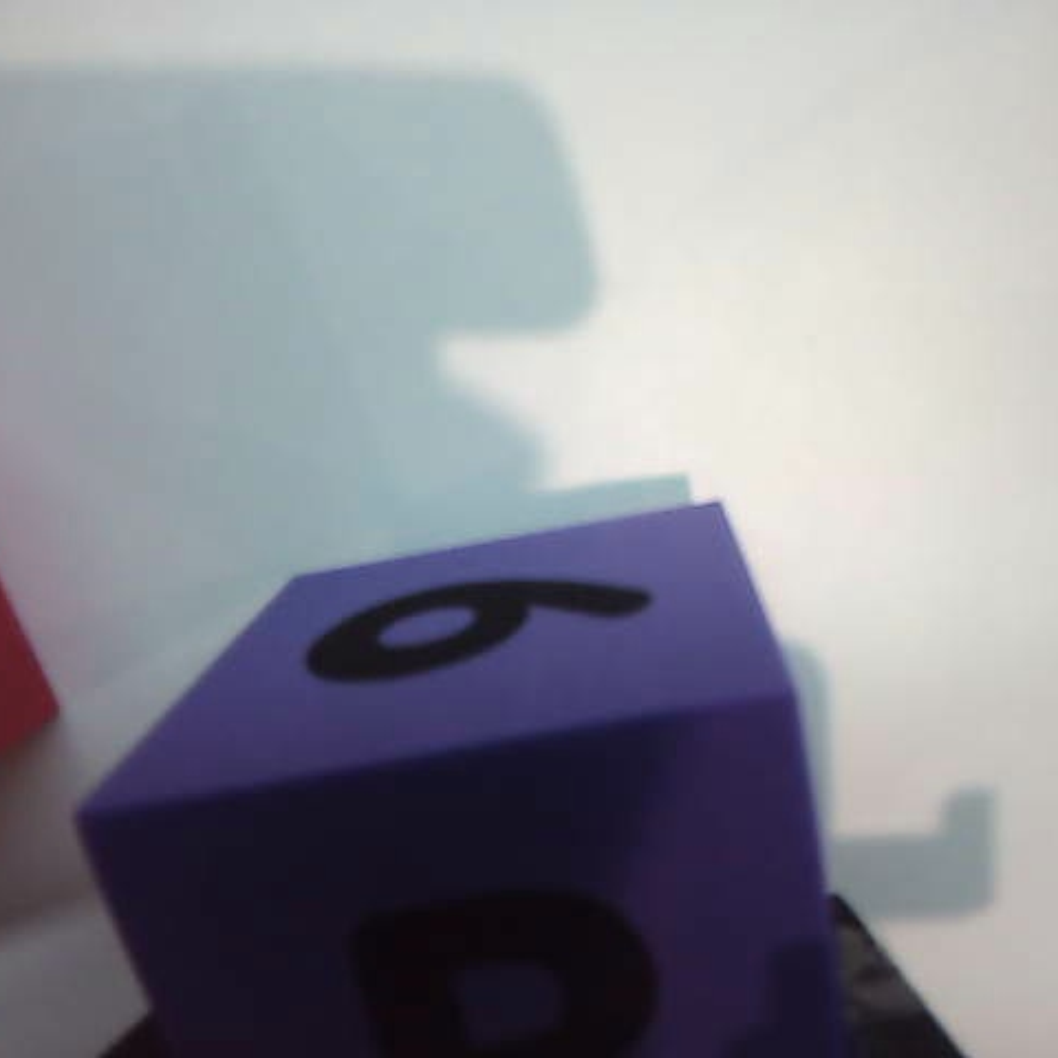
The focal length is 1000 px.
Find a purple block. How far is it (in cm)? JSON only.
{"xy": [477, 803], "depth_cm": 6.8}
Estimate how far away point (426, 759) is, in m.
0.067
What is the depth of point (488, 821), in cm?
6.9
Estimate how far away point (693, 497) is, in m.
0.130
